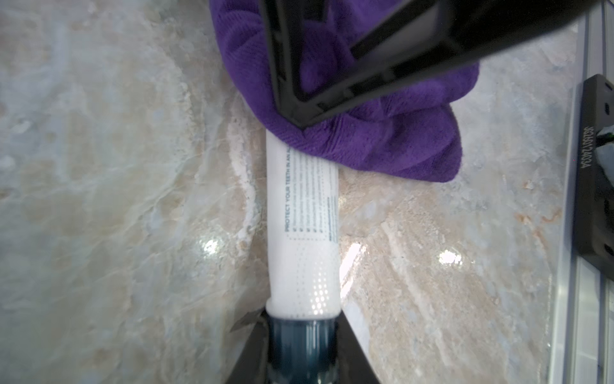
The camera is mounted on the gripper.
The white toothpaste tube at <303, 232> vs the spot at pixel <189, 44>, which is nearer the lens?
The white toothpaste tube at <303, 232>.
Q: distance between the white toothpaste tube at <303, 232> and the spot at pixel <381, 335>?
7.0 cm.
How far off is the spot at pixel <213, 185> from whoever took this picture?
10.5 cm.
